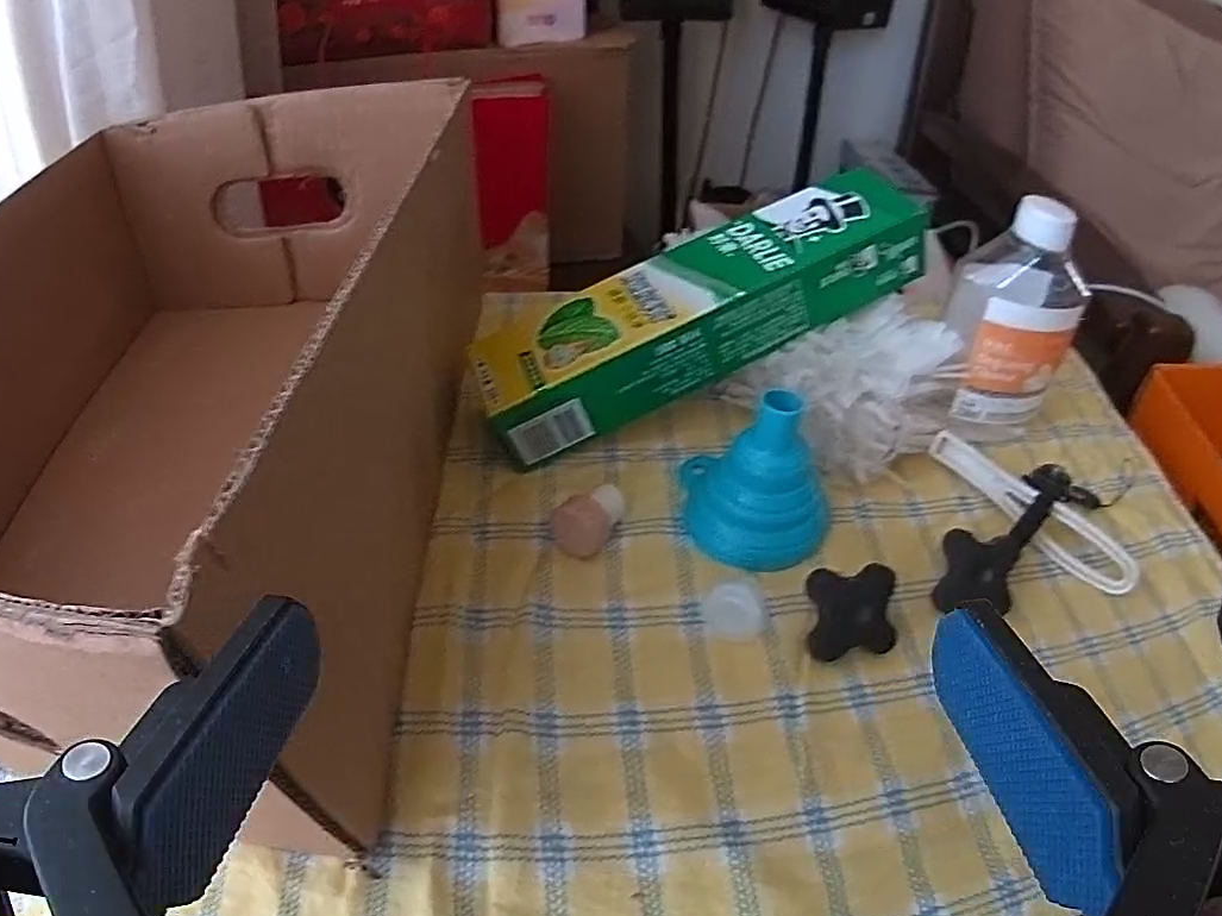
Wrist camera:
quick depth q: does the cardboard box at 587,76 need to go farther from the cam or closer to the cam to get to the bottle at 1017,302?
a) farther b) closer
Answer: b) closer
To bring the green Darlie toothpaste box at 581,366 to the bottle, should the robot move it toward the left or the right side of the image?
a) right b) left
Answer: a) right
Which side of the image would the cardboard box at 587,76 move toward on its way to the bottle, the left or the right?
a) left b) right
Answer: b) right
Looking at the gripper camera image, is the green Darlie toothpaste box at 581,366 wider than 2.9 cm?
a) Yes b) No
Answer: a) Yes
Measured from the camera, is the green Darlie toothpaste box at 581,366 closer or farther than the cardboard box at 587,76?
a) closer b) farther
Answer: a) closer
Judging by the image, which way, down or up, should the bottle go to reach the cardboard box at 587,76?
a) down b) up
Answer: b) up
